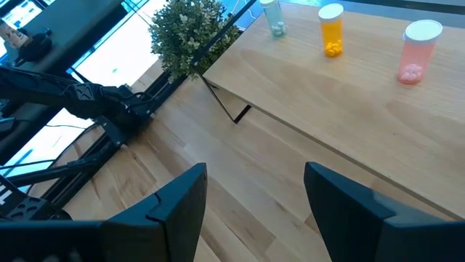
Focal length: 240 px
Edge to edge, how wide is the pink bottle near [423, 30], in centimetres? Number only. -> 2.5
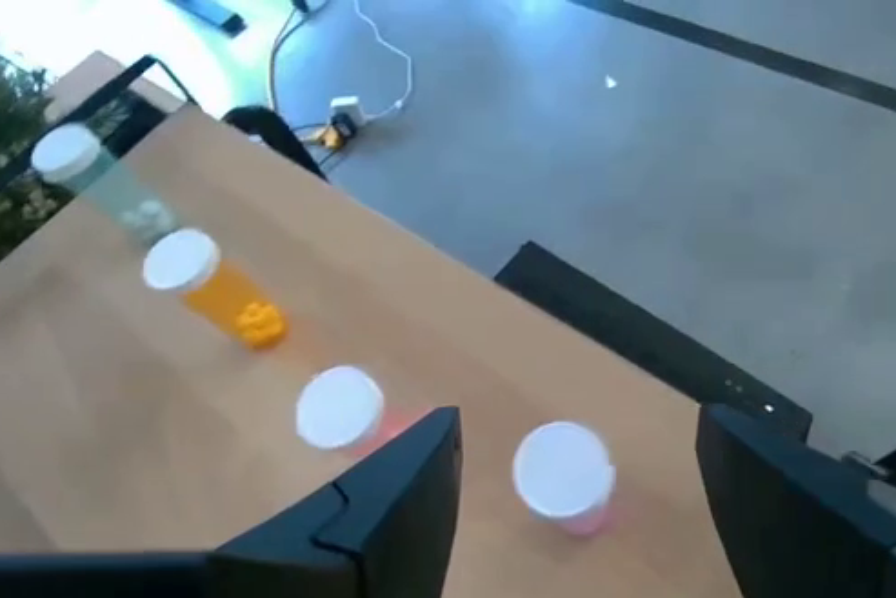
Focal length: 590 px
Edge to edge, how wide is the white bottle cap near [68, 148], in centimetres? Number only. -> 2.7
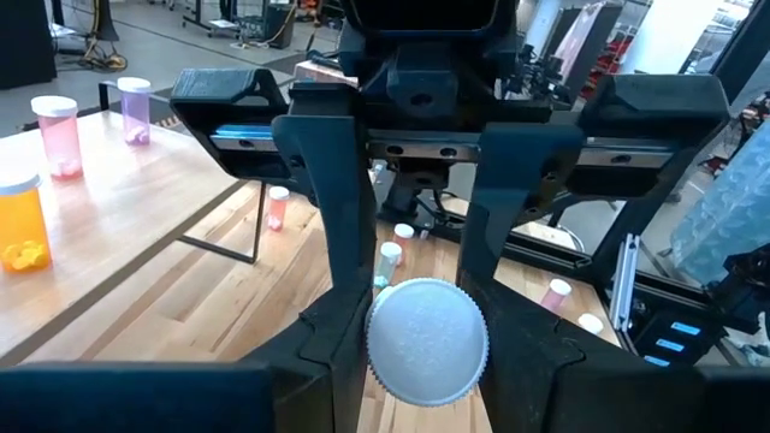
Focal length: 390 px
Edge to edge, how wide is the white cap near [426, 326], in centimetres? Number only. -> 2.6
